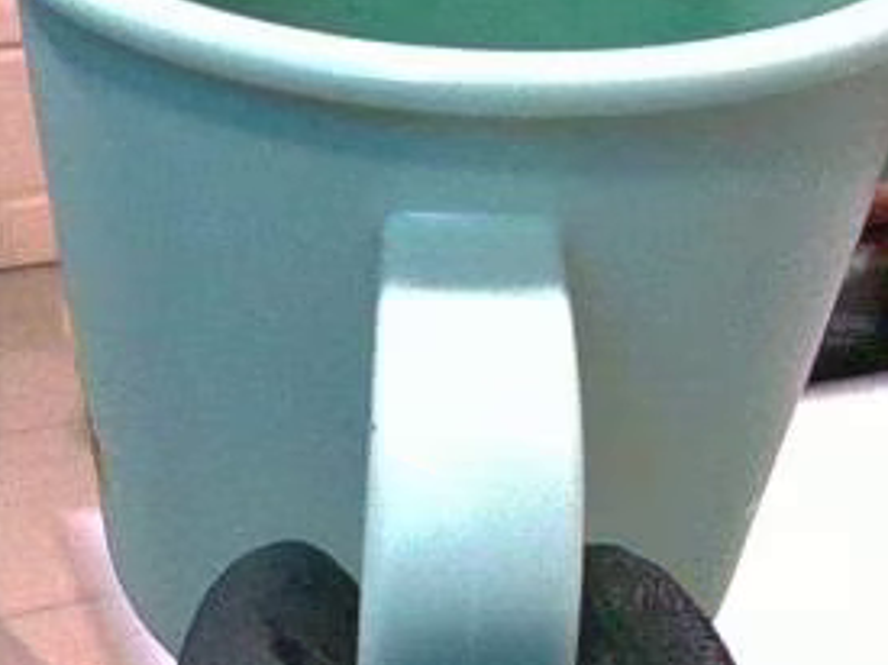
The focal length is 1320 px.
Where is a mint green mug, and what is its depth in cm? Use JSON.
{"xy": [479, 156], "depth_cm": 8.6}
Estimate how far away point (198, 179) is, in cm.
9.7
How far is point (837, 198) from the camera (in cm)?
10.4
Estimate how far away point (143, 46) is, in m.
0.089
